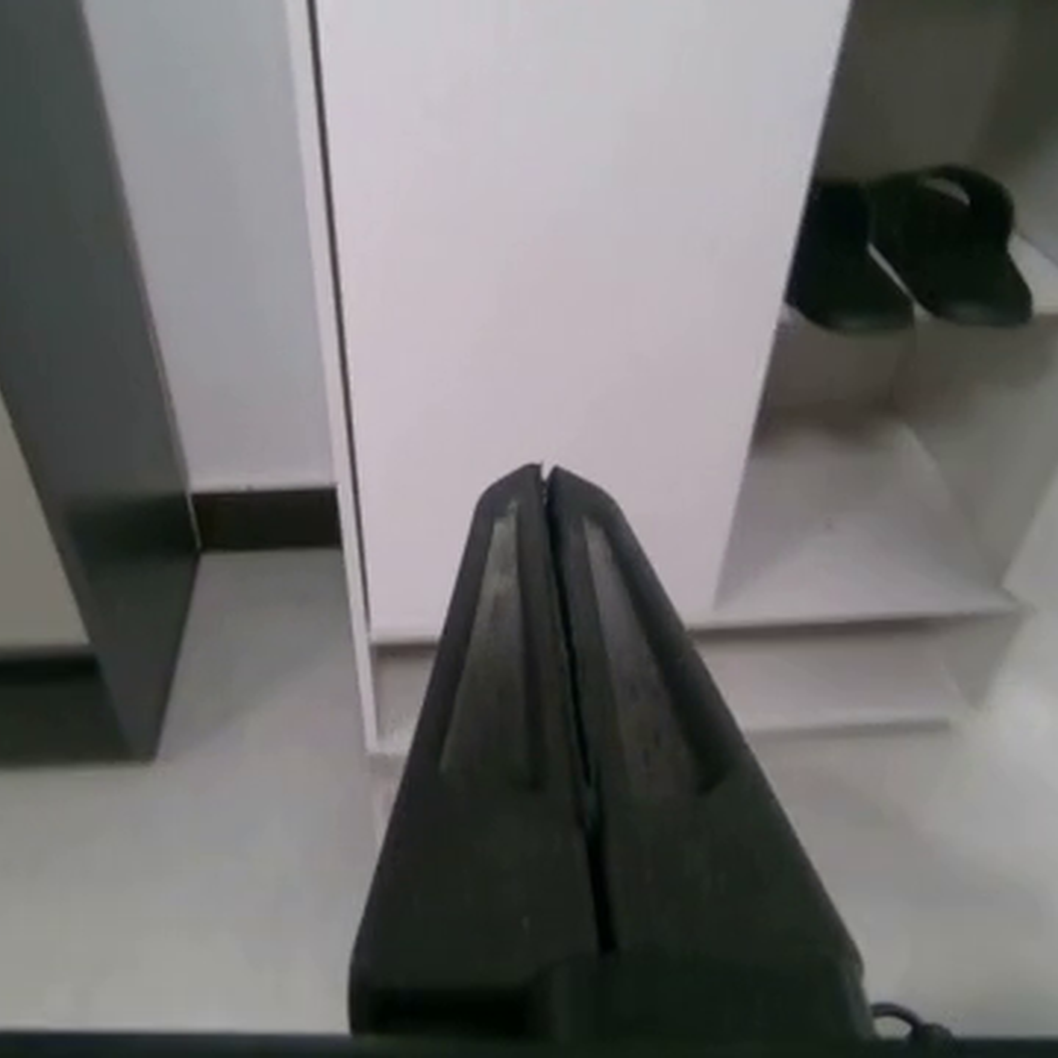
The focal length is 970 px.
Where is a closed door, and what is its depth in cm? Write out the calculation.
Location: (577, 265)
Edge pixels: (348, 320), (777, 320)
Apparent span = 777 − 348 = 429 px
Physical span ≈ 21.4 cm
Depth = focal length × physical span ÷ apparent span = 970 × 21.4 ÷ 429 = 48.4 cm
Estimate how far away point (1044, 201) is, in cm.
59.1
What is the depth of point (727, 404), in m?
0.52
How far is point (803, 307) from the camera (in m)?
0.53
